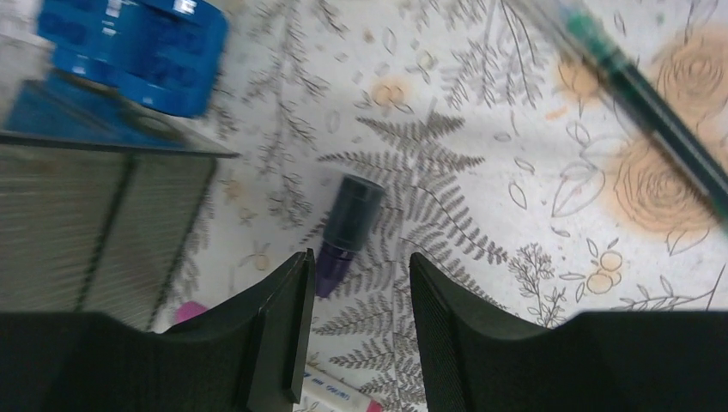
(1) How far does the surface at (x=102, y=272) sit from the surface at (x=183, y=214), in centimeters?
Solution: 4.5 centimeters.
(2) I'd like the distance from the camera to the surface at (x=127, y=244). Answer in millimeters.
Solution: 162 millimeters.
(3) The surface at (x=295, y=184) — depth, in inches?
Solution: 7.4 inches.
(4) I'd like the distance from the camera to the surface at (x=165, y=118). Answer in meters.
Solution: 0.202 meters.
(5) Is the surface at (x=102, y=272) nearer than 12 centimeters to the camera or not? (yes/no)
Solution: No.
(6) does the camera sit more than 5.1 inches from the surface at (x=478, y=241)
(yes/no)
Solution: Yes.
